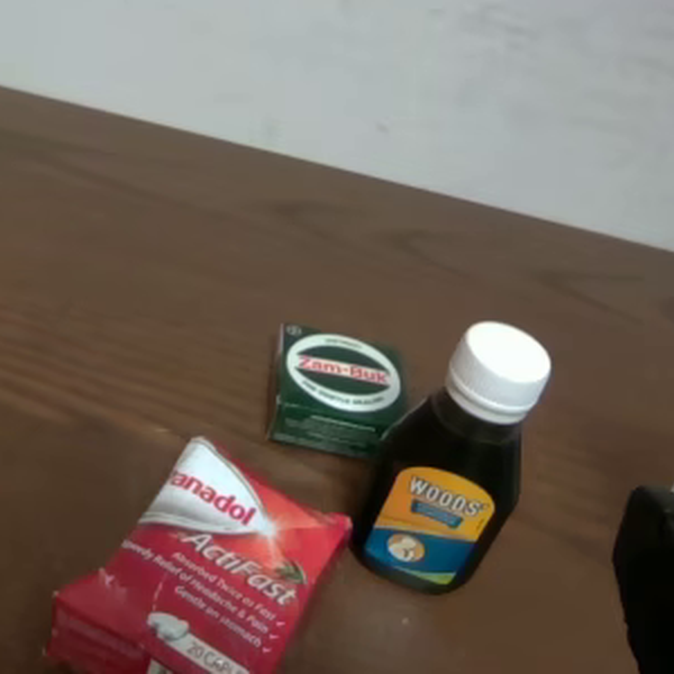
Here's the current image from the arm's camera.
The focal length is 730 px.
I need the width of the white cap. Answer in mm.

28 millimeters

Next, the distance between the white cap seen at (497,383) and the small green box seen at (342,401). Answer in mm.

111 millimeters

